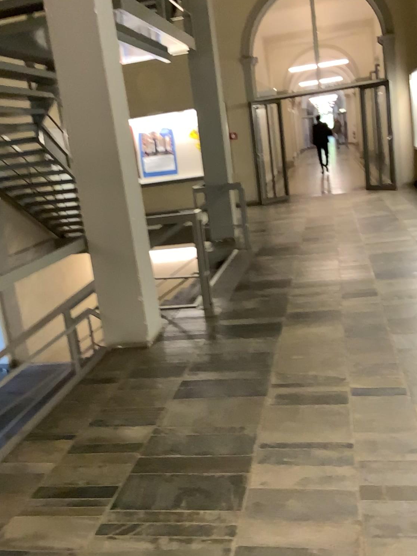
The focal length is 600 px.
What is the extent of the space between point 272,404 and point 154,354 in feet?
4.30

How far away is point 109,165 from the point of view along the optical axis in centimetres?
432

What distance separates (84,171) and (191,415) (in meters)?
2.00

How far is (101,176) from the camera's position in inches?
170

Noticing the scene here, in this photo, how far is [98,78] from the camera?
424cm

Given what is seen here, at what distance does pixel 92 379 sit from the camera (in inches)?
160

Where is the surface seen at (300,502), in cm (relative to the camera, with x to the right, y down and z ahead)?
(37, 90, 241)

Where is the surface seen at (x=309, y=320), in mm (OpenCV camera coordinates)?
(775, 325, 4635)

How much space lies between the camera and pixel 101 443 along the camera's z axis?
3128mm

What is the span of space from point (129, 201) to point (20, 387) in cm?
159

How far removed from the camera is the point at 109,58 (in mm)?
4310

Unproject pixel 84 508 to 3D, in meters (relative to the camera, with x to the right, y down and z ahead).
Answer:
(-0.54, 0.99, 2.55)

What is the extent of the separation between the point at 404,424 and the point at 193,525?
3.95ft

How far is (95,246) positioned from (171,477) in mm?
2234

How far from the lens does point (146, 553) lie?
7.28 feet

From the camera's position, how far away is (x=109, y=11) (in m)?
4.40

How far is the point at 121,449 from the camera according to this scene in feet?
9.99
